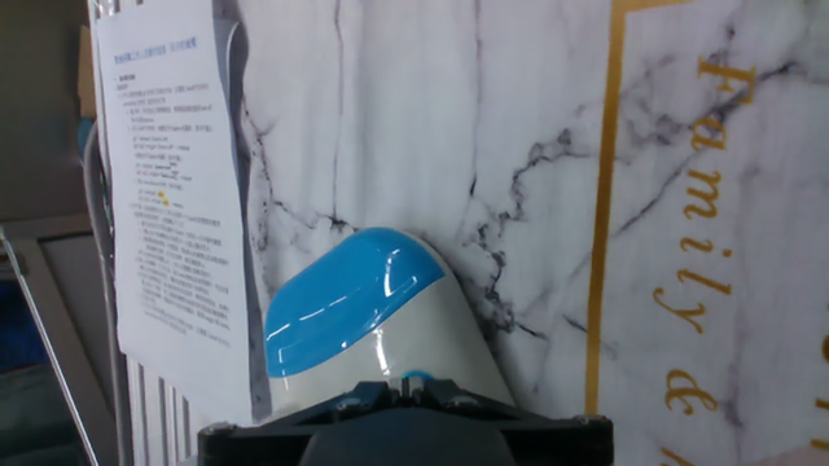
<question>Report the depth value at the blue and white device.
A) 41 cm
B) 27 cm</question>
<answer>B) 27 cm</answer>
